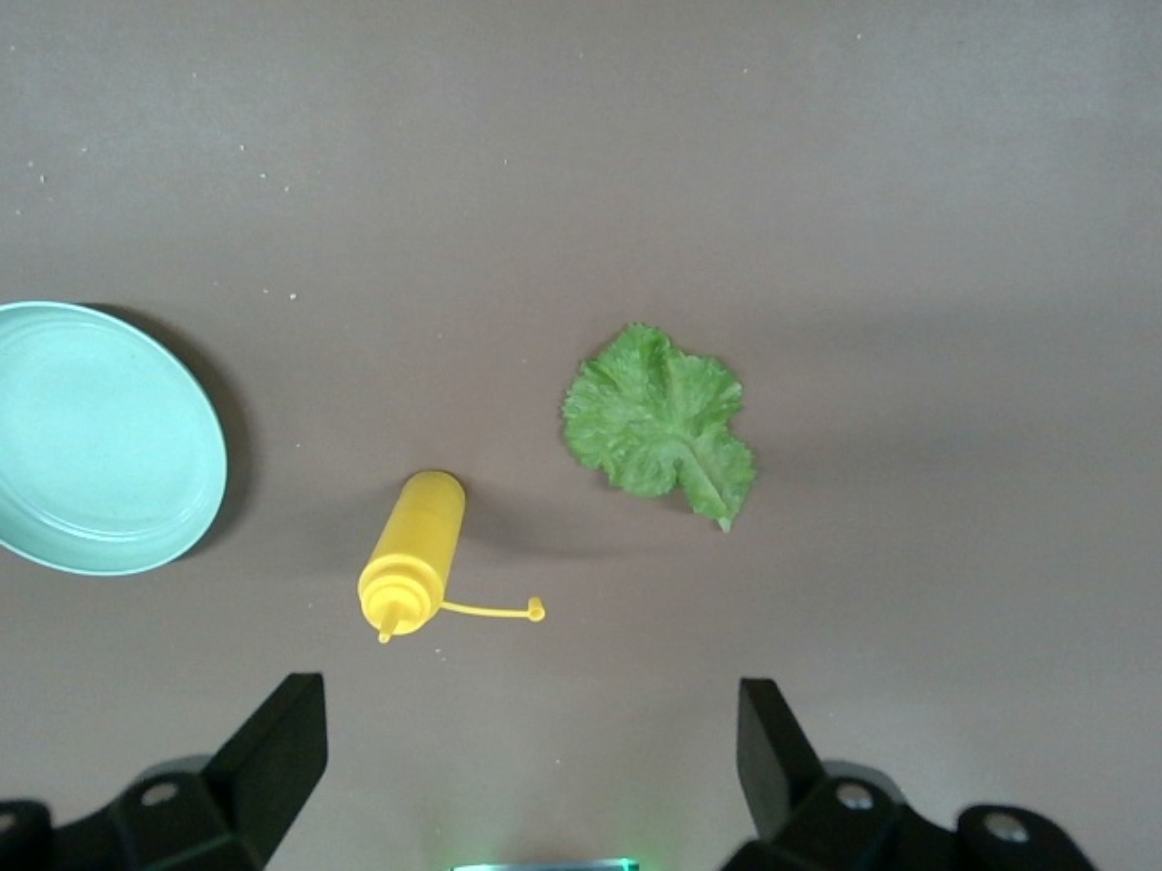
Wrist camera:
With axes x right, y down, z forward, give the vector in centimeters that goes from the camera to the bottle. -9.7, 6.3, 39.8
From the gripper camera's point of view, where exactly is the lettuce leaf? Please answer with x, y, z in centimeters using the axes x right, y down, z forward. 5.1, -0.6, 49.7
